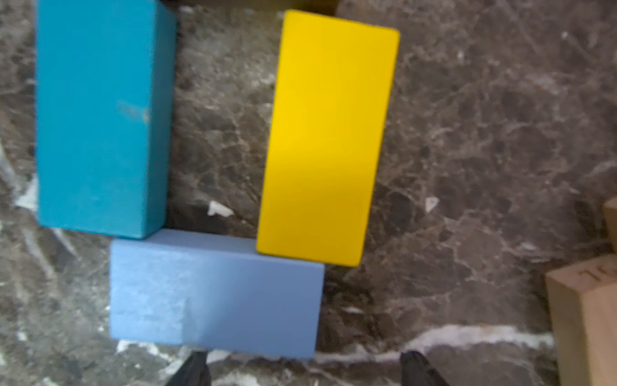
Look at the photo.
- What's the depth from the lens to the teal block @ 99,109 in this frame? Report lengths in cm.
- 8.0 cm
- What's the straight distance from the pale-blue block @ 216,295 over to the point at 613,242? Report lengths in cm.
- 13.0 cm
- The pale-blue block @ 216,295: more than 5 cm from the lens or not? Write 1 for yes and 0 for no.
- 1
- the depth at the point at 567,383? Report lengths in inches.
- 4.3 in
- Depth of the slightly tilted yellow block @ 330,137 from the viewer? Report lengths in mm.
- 82 mm
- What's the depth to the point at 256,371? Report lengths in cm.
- 10.8 cm
